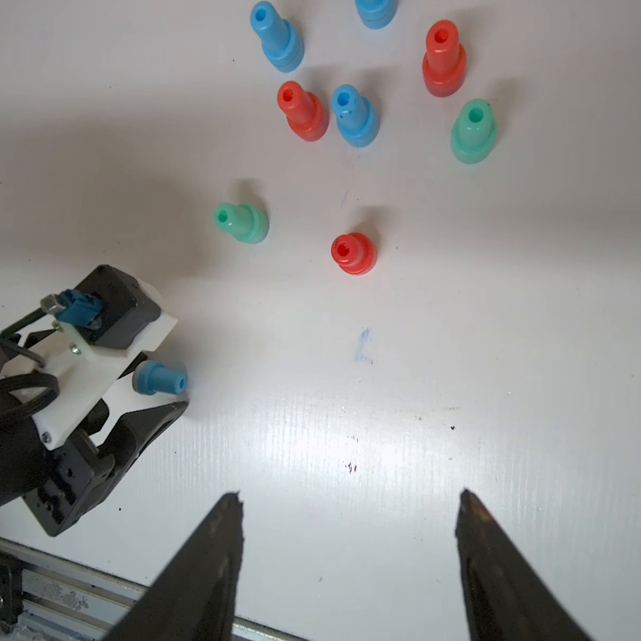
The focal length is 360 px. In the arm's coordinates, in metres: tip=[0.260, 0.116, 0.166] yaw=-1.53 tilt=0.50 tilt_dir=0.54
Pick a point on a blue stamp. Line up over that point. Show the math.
Blue stamp: at (160, 379)
Going straight down, the gripper lands at: (408, 386)
Offset right in the image ≈ -0.188 m
Offset up in the image ≈ -0.002 m
Image right, in the arm's axes = (cos(yaw), sin(yaw)) = (cos(-1.53), sin(-1.53)) = (0.041, -0.999)
Image up, in the arm's axes = (-sin(yaw), cos(yaw)) = (0.999, 0.041)
Move = offset right * image right + offset up * image up = -0.188 * (0.041, -0.999) + (-0.002) * (0.999, 0.041) = (-0.010, 0.188) m
New position = tip + move = (0.260, 0.116) + (-0.010, 0.188) = (0.250, 0.304) m
Length of the move = sqrt((-0.010)^2 + 0.188^2) = 0.188 m
Lined up already (within 0.02 m)? 0.188 >= 0.02, so no
